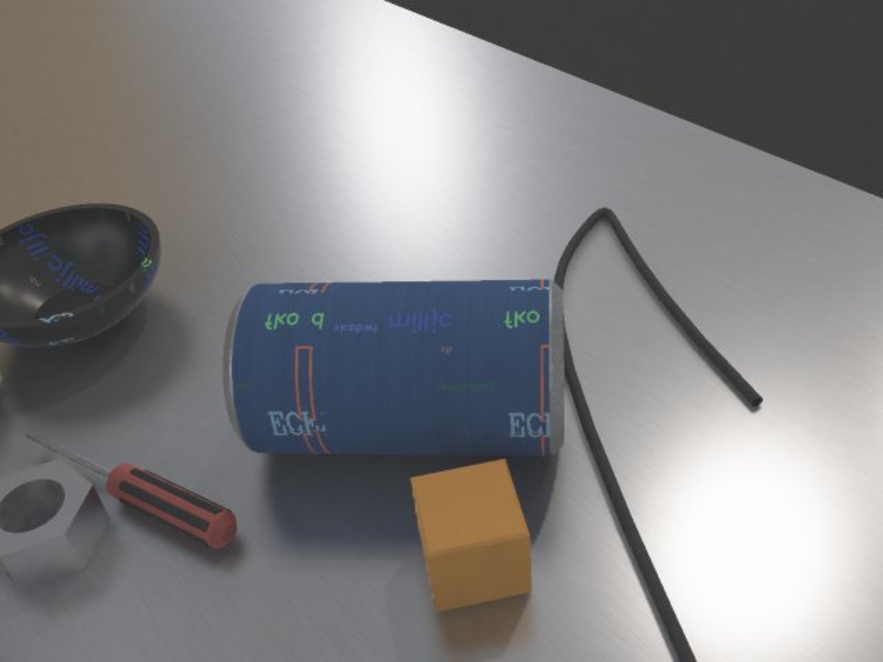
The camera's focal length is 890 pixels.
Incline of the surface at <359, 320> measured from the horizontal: 16°
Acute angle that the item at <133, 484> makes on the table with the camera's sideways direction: 31°
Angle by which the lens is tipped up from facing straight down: 50°
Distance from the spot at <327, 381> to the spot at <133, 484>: 8.9 centimetres
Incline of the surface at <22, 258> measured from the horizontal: 54°
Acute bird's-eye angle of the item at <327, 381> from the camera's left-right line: 5°
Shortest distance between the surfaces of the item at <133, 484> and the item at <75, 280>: 4.4 centimetres
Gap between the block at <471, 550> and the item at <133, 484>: 6.6 centimetres
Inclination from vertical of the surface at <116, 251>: 45°
